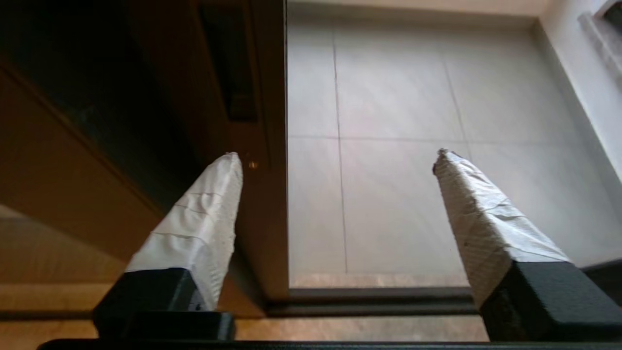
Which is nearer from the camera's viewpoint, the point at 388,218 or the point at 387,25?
the point at 388,218

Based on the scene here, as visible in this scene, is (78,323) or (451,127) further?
(451,127)

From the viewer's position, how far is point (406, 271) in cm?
120.4

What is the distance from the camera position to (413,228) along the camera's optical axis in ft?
4.20

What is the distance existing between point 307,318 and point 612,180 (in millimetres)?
1468

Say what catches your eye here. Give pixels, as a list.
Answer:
- stile (257,194)

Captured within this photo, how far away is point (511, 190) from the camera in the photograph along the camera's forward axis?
1384 millimetres

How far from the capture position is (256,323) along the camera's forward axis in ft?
3.47

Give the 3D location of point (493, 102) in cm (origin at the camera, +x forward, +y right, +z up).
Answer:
(160.0, 93.7, 41.1)

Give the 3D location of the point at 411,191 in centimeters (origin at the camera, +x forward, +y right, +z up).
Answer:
(134.7, 42.8, -4.0)

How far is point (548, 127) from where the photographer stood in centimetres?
155.6

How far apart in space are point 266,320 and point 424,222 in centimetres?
72.2

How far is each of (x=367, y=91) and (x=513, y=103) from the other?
30.16 inches

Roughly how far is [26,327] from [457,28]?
2.37 metres

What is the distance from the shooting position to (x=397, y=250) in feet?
4.05

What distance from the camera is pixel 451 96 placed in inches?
62.65

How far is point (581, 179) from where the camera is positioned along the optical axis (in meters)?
1.44

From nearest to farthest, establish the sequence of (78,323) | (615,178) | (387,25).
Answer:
(78,323)
(615,178)
(387,25)
